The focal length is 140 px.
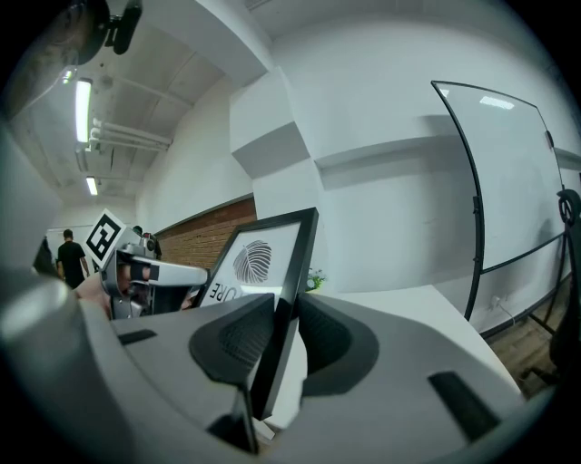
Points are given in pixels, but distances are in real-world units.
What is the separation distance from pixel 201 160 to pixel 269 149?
3.156 ft

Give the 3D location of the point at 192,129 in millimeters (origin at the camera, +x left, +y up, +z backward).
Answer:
(1215, 1239, -1273)

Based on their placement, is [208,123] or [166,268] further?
[208,123]

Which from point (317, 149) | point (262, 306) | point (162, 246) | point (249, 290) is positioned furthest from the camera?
point (162, 246)

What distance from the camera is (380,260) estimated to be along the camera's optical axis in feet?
2.362

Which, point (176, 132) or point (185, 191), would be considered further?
point (176, 132)

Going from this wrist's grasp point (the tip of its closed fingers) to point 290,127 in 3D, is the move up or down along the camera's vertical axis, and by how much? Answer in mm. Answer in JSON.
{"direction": "up", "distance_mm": 525}

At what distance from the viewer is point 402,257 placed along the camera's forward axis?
2.175ft

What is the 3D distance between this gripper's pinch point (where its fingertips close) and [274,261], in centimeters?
3.7

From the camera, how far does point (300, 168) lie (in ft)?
2.295

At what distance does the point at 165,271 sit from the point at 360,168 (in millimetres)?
929

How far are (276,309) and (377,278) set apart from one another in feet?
2.828

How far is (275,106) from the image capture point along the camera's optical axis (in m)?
0.565

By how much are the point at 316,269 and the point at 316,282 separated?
0.215ft

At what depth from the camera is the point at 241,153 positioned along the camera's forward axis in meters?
0.696

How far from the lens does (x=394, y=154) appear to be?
2.084 ft

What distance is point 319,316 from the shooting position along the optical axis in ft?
0.273

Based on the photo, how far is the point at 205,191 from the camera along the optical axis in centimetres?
115.7

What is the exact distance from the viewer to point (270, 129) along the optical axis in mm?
584

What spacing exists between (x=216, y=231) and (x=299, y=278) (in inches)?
55.95

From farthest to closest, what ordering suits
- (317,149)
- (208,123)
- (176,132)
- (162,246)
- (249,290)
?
(162,246) → (176,132) → (208,123) → (317,149) → (249,290)

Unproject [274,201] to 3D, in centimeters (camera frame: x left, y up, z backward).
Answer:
(8.7, 15.5, -78.1)

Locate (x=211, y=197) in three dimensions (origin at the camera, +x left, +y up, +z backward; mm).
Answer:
(708, 282, -1126)

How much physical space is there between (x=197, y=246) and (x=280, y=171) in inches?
56.38

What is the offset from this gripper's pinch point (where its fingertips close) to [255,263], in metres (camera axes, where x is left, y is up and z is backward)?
(0.030, 0.015, -0.039)

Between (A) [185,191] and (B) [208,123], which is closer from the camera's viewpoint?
(B) [208,123]

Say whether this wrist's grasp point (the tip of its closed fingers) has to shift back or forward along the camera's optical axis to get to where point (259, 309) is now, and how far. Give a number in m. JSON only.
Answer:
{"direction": "back", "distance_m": 0.020}
